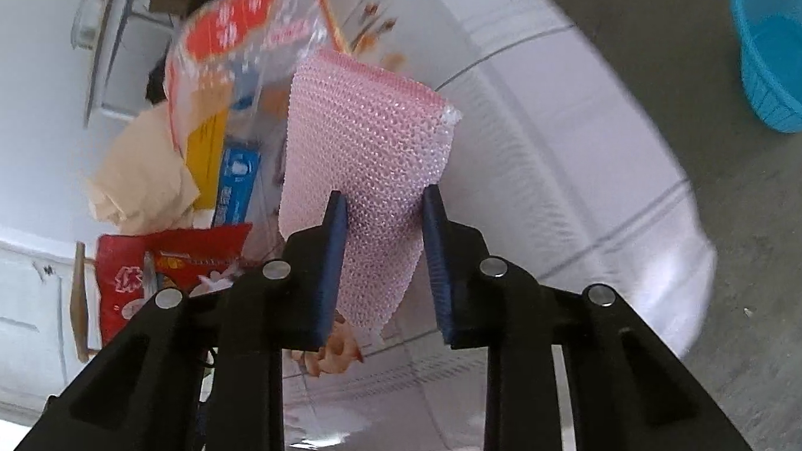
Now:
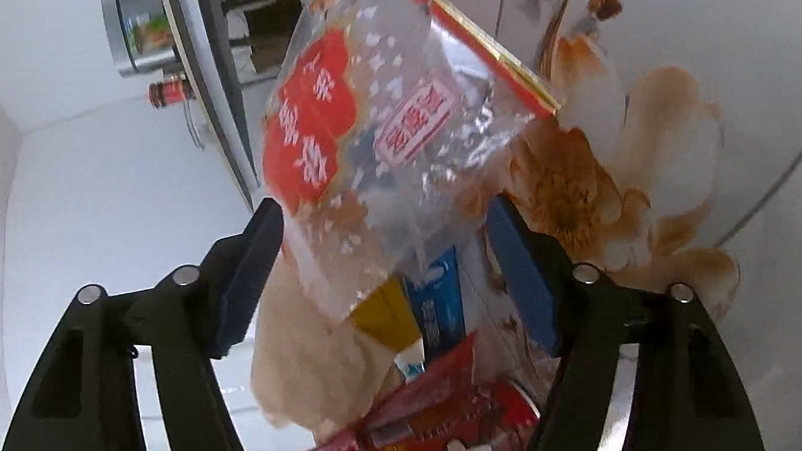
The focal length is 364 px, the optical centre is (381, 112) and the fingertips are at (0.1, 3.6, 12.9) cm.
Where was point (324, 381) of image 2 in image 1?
[149, 189]
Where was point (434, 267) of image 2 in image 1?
[241, 163]
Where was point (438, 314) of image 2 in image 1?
[230, 203]
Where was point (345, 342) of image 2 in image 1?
[173, 171]
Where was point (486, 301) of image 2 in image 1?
[266, 196]
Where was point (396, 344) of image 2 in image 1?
[202, 194]
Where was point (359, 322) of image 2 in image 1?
[188, 161]
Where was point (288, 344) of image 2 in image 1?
[135, 154]
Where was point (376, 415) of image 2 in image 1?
[166, 242]
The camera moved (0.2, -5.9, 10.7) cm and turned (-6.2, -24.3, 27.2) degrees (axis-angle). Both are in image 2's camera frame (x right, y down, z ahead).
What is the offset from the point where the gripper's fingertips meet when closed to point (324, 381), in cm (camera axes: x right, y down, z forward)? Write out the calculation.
Same point in image 1: (149, 189)
Lens distortion: too large to triangulate
Estimated depth ~ 14.0 cm
Right of the camera ~ -2.8 cm
Down from the camera ~ 13.1 cm
Offset = (right, down, depth) - fingertips = (-2.8, 13.1, 14.0) - (0.1, 3.6, 12.9) = (-2.9, 9.5, 1.1) cm
If I closed now, would that point be between the fingertips? no
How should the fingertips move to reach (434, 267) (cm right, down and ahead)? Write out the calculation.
Same point in image 1: (241, 163)
Lens distortion: small
Corrected for the turn = (241, 163) rotated by (6.2, 24.3, -27.2) degrees = (424, 142)
Disparity in y = 142 - 267 = -125 px
Pixels from centre = 142 - 112 = 30 px
Depth = (focal length * move down - pixels from centre * move ahead) / disparity = (364 * (-5.9) - 30 * 10.7) / (-125) = (-2147.6 - 321) / (-125) = -2468.6 / (-125) = 19.7 cm
Right of the camera ~ 3.1 cm
Down from the camera ~ 9.0 cm
Offset = (right, down, depth) - fingertips = (3.1, 9.0, 19.7) - (0.1, 3.6, 12.9) = (3.0, 5.4, 6.8) cm
If I closed now, would that point be between the fingertips? no
